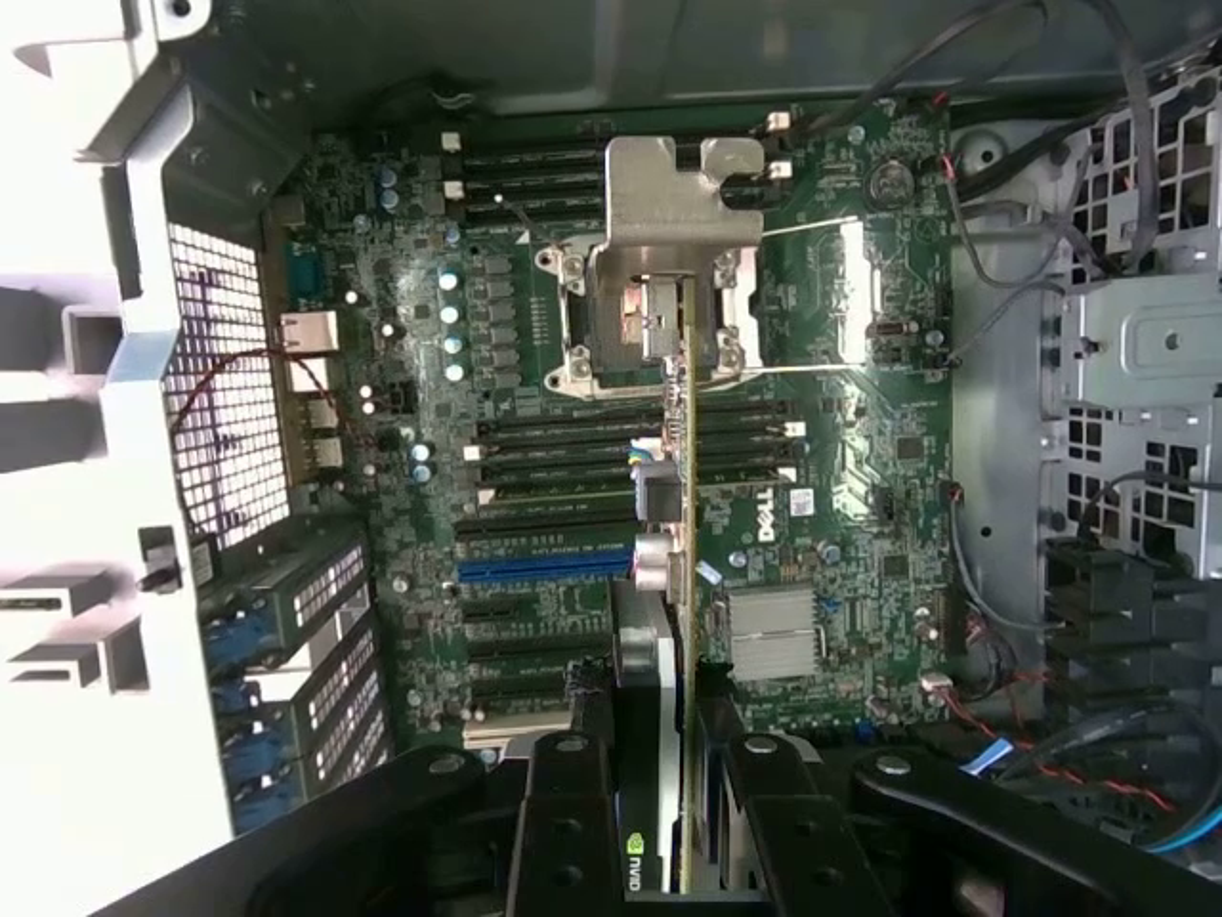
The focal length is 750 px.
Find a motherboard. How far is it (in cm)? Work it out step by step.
Pixel: (493, 438)
Edges: (307, 438), (949, 411)
Size in pixels = sqrt((949 - 307)^2 + (438 - 411)^2) = 643 px
Actual size: about 30.4 cm
Depth = focal length * actual size / size in pixels = 750 * 30.4 / 643 = 35.5 cm
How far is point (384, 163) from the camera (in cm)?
33.8
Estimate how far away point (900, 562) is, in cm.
37.1
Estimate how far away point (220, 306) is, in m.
0.28
